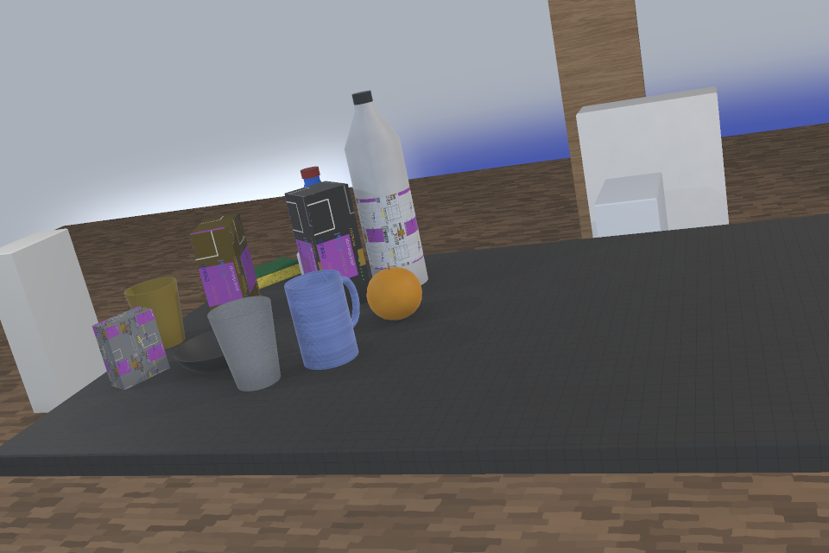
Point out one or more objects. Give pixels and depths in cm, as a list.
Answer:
- box (328, 233): 127.8 cm

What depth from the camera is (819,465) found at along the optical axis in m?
0.729

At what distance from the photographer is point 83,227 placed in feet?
22.545

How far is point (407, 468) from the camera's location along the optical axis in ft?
2.826

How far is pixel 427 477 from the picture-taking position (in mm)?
2142

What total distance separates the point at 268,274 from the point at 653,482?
3.326ft

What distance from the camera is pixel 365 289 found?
4.352 ft

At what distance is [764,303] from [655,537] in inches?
34.58

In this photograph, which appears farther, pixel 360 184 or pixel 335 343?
pixel 360 184

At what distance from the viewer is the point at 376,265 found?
4.423 ft

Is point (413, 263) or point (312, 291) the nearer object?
point (312, 291)

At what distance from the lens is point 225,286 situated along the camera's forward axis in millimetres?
1315

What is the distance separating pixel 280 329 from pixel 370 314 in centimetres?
13.9

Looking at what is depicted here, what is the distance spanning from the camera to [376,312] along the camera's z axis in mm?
1205

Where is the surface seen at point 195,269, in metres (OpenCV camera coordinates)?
(-1.223, -0.041, 4.755)

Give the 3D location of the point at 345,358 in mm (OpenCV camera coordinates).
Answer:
(-89, 106, 1103)

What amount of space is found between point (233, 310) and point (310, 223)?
214 millimetres

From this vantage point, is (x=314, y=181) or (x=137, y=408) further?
(x=314, y=181)
